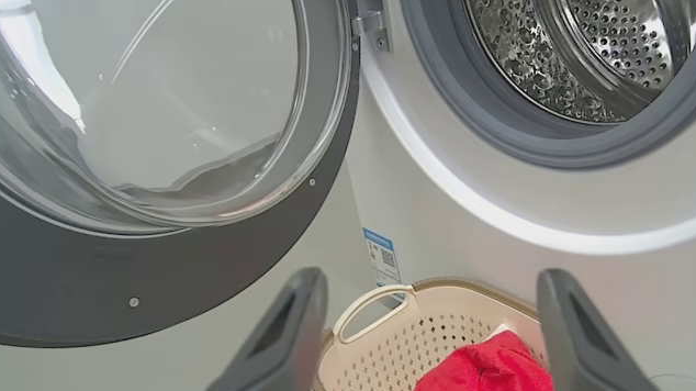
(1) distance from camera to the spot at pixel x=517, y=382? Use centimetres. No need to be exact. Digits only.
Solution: 46
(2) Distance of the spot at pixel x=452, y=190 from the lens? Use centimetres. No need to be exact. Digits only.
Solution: 56
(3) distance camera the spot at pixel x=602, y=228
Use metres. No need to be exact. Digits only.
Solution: 0.45
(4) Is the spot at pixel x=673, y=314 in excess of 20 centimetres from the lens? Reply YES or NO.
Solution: YES
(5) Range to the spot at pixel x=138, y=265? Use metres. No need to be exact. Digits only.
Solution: 0.39
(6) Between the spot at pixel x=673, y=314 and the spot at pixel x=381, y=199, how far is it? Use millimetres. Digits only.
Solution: 358
